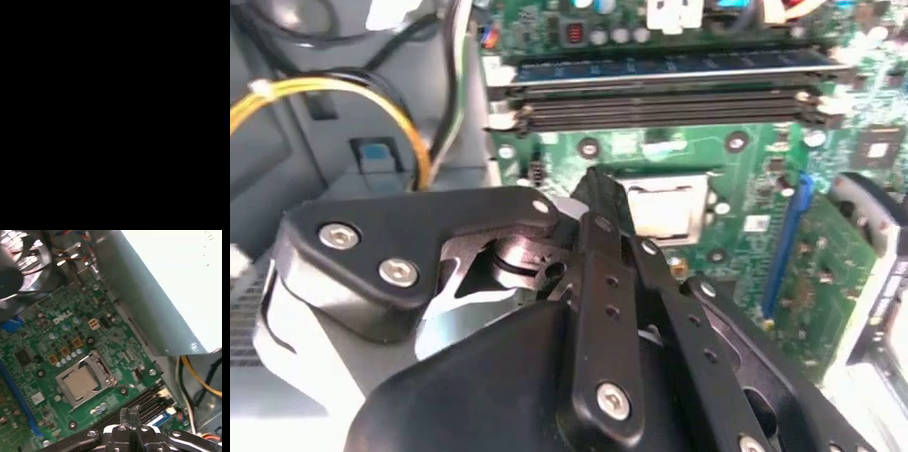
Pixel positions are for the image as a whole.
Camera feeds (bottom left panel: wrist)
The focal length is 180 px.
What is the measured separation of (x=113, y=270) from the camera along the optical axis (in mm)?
167

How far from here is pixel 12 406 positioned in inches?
8.15

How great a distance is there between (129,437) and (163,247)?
3.95 inches

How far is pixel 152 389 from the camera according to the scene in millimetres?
221

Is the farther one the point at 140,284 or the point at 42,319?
the point at 42,319

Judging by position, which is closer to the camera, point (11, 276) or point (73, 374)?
point (11, 276)

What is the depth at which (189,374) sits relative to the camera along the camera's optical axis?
0.235m

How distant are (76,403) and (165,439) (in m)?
0.151

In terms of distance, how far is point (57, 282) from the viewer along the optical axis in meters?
0.183

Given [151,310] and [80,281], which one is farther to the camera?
[80,281]

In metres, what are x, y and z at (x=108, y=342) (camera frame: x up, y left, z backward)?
(-0.002, 0.002, -0.234)

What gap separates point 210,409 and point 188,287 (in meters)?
0.200

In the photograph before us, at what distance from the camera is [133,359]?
0.231 metres

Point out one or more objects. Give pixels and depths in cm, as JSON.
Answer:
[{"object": "green motherboard", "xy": [31, 369], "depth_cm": 23.6}, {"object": "cpu", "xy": [80, 382], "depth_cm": 22.5}]

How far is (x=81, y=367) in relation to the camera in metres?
0.228

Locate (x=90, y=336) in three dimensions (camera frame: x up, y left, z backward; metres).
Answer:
(0.006, 0.026, -0.236)

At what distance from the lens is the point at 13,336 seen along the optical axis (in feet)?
0.791

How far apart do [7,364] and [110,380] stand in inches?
5.24
